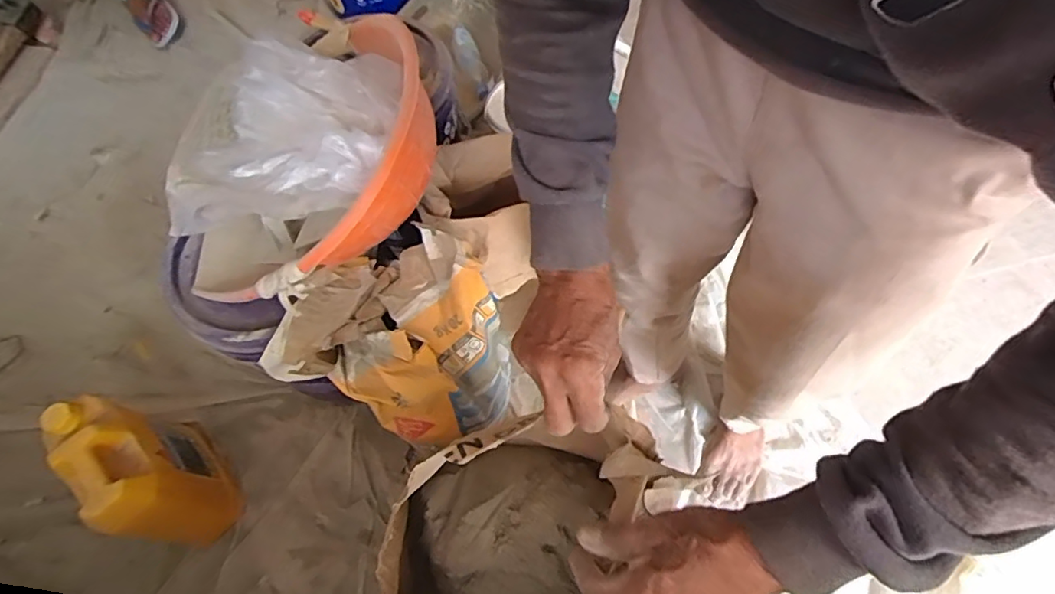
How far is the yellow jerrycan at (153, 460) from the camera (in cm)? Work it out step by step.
Endpoints: (44, 446), (243, 502)
Physical size: about 33.5 cm
Size in the image = sqrt((243 - 44)^2 + (502 - 446)^2) = 207 px
Focal length: about 550 px
Distance = focal length * physical size / size in the image = 550 * 33.5 / 207 = 89.0 cm
